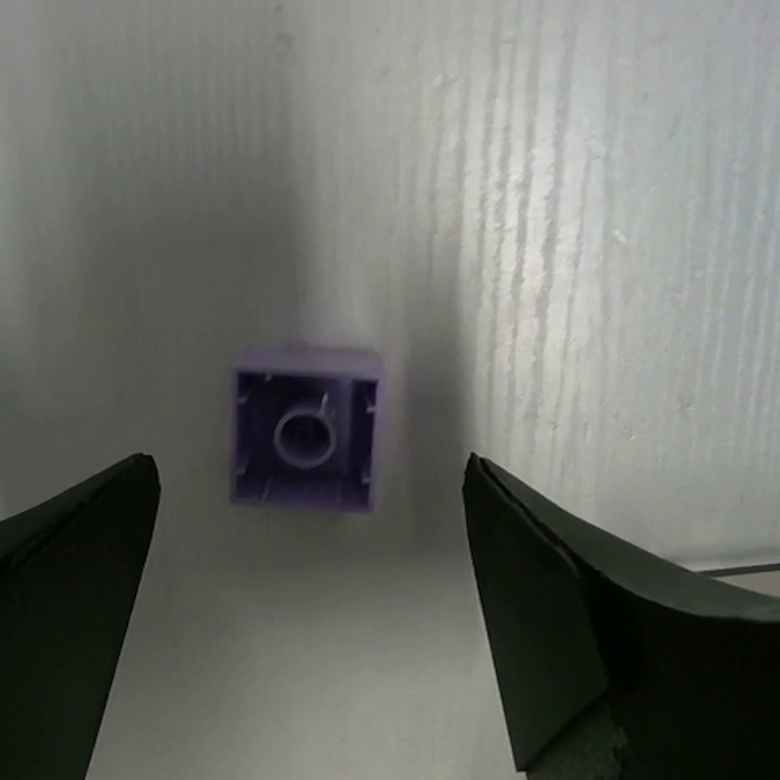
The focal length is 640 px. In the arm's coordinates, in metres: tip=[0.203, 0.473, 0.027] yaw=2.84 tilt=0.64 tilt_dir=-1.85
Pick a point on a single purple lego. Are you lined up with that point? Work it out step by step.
Single purple lego: pixel (307, 429)
Where the gripper would land if lowered vertically: (309, 470)
Error right in the picture: about -0.001 m
Error up in the picture: about 0.012 m
Picture right, in the arm's axes = (cos(yaw), sin(yaw)) = (cos(2.84), sin(2.84)) = (-0.955, 0.297)
Picture up, in the arm's axes = (-sin(yaw), cos(yaw)) = (-0.297, -0.955)
Move = error right * picture right + error up * picture up = -0.001 * (-0.955, 0.297) + 0.012 * (-0.297, -0.955) = (-0.003, -0.012) m
New position = tip + move = (0.203, 0.473) + (-0.003, -0.012) = (0.200, 0.461) m
Distance to move = sqrt((-0.003)^2 + (-0.012)^2) = 0.012 m
Lined up (within 0.02 m)? 0.012 < 0.02, so yes
